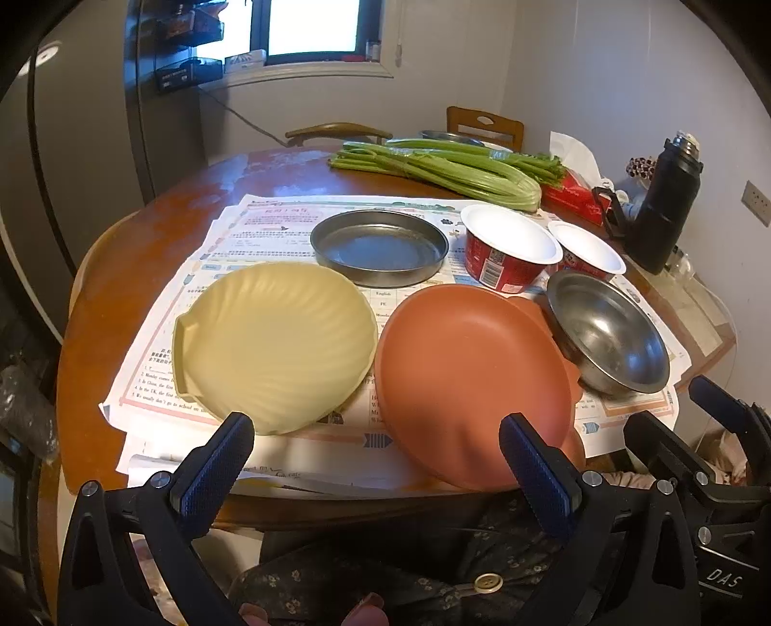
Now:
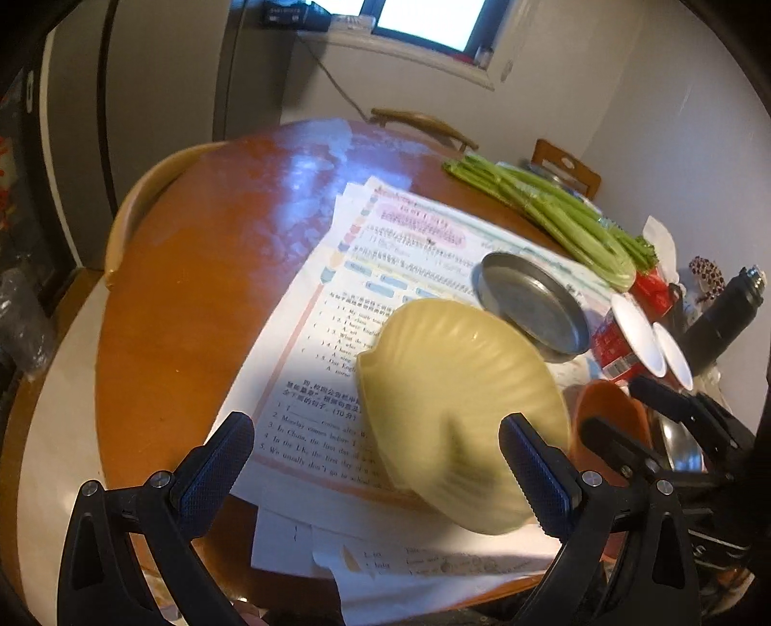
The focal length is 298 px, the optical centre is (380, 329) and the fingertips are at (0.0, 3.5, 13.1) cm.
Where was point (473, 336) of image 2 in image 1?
[280, 284]
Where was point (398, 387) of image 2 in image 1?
[211, 336]
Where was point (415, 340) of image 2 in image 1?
[227, 300]
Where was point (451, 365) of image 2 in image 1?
[260, 311]
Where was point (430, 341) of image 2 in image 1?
[241, 298]
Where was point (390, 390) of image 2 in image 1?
[204, 339]
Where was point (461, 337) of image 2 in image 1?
[266, 288]
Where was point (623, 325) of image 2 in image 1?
[479, 227]
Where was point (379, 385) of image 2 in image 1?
[196, 337]
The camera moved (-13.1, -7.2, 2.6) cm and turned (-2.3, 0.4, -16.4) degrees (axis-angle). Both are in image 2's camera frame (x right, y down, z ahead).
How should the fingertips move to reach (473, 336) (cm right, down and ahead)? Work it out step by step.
Same point in image 1: (280, 284)
Lens distortion: small
Without the rotation = (280, 284) rotated by (2.3, -0.4, 16.4) degrees = (296, 245)
Parallax in x = 296 - 473 = -177 px
Pixels from centre = 296 - 380 = -84 px
Depth = (focal length · move right - pixels from centre · move ahead) / parallax = (298 · (-13.1) - (-84) · 2.6) / (-177) = (-3903.8 - (-218.4)) / (-177) = -3685.4 / (-177) = 20.8 cm
Right of the camera ≈ 6.7 cm
Down from the camera ≈ 0.5 cm
Offset = (right, down, depth) - fingertips = (6.7, 0.5, 20.8) - (0.0, 3.5, 13.1) = (6.7, -3.0, 7.7) cm
If I closed now, would that point be between the fingertips? no
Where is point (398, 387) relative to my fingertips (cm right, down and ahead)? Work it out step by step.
Same point in image 1: (211, 336)
Lens distortion: too large to triangulate
Estimated depth ≈ 17.1 cm
Right of the camera = (x - centre x) · depth / focal length = (398 - 380) · 17.1 / 298 = 1.0 cm
Down from the camera = (y - centre y) · depth / focal length = (387 - 329) · 17.1 / 298 = 3.3 cm
Offset = (right, down, depth) - fingertips = (1.0, 3.3, 17.1) - (0.0, 3.5, 13.1) = (1.0, -0.2, 4.0) cm
If I closed now, would that point be between the fingertips? no
